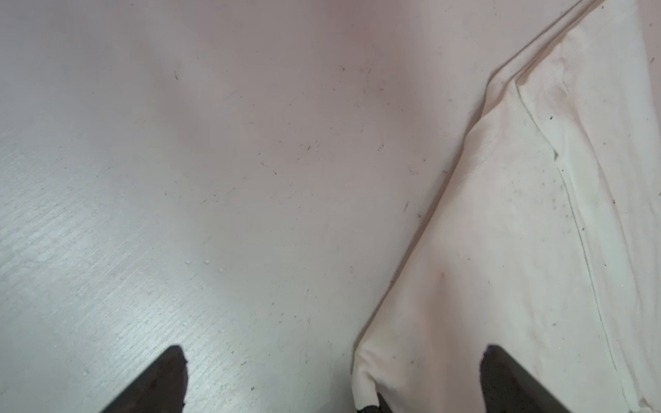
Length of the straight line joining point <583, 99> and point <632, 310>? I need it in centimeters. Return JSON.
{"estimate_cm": 22.7}
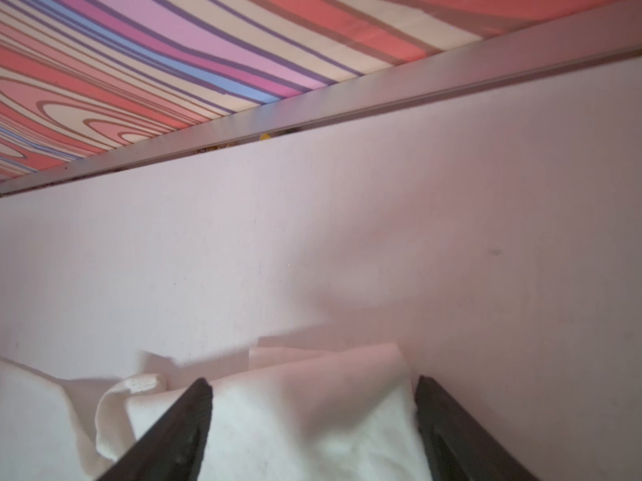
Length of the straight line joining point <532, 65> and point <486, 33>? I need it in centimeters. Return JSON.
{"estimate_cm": 3.3}
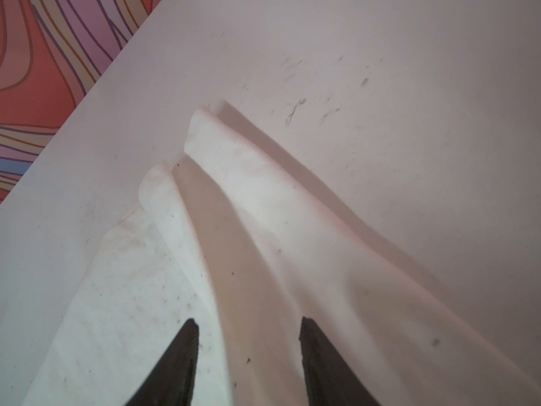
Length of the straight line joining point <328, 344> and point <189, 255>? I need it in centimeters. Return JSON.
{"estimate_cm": 10.8}
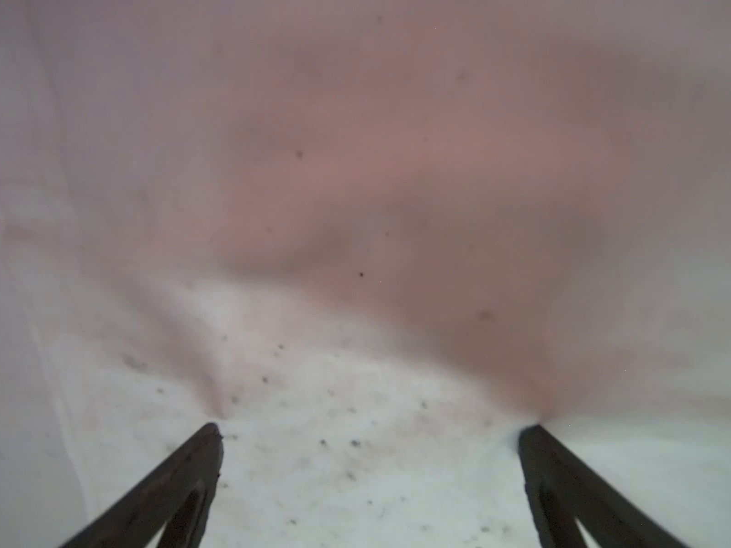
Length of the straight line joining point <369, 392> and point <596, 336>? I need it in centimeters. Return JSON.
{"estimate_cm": 6.4}
